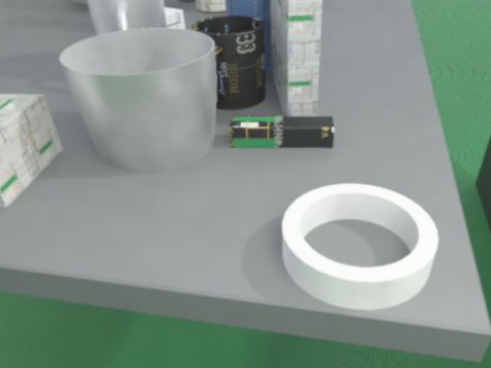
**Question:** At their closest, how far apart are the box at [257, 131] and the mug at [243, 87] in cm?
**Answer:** 4

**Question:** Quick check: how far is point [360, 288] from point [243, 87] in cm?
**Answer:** 30

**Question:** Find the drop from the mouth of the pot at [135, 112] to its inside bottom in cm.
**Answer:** 9

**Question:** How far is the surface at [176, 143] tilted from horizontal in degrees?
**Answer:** 82

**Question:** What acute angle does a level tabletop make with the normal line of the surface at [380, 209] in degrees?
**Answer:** 0

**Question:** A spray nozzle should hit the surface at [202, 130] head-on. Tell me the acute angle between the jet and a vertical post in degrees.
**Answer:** 82

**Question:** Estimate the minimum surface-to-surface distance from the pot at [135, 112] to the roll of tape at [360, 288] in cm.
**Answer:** 12

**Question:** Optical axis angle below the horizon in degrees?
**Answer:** 33

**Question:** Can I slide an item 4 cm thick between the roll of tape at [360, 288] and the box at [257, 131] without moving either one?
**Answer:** yep

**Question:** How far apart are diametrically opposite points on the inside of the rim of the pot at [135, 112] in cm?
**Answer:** 12

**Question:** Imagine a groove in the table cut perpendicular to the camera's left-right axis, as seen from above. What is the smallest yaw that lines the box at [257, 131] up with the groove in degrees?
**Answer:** 82

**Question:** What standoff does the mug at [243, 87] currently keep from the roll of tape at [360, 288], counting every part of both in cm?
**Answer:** 19

